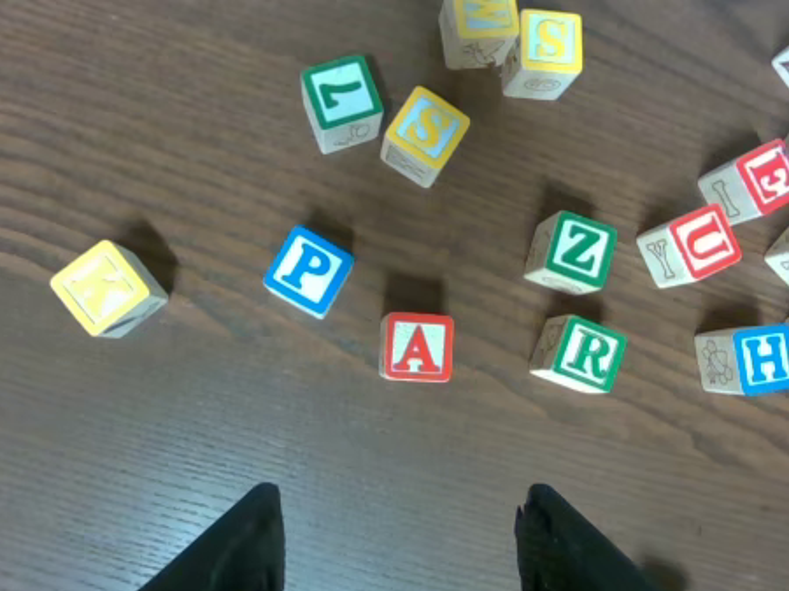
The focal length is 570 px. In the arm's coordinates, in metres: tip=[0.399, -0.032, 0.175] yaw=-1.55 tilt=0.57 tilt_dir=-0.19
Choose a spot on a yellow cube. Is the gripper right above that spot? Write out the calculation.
Yellow cube: pixel (430, 125)
Where the gripper would land: (341, 423)
Gap right in the image ≈ 0.036 m
Gap up in the image ≈ 0.136 m
Image right, in the arm's axes = (cos(yaw), sin(yaw)) = (cos(-1.55), sin(-1.55)) = (0.021, -1.000)
Image up, in the arm's axes = (-sin(yaw), cos(yaw)) = (1.000, 0.021)
Move = gap right × image right + gap up × image up = 0.036 × (0.021, -1.000) + 0.136 × (1.000, 0.021) = (0.137, -0.033) m
New position = tip + move = (0.399, -0.032) + (0.137, -0.033) = (0.536, -0.065) m
Distance to move = √(0.137² + (-0.033)²) = 0.141 m
Lined up (within 0.02 m)? 0.141 ≥ 0.02, so no
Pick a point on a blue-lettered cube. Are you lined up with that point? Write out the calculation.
Blue-lettered cube: pixel (305, 279)
Where the gripper would land: (341, 423)
Gap right in the image ≈ -0.018 m
Gap up in the image ≈ 0.063 m
Image right, in the arm's axes = (cos(yaw), sin(yaw)) = (cos(-1.55), sin(-1.55)) = (0.021, -1.000)
Image up, in the arm's axes = (-sin(yaw), cos(yaw)) = (1.000, 0.021)
Move = gap right × image right + gap up × image up = -0.018 × (0.021, -1.000) + 0.063 × (1.000, 0.021) = (0.063, 0.019) m
New position = tip + move = (0.399, -0.032) + (0.063, 0.019) = (0.462, -0.013) m
Distance to move = √(0.063² + 0.019²) = 0.066 m
Lined up (within 0.02 m)? 0.066 ≥ 0.02, so no
